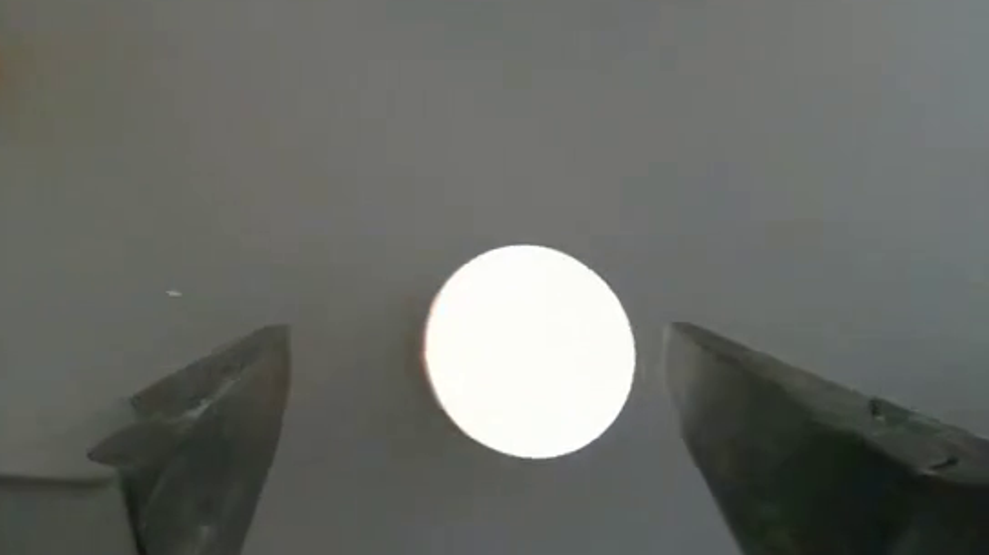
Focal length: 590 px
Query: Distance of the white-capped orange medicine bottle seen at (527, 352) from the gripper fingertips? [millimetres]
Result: 28
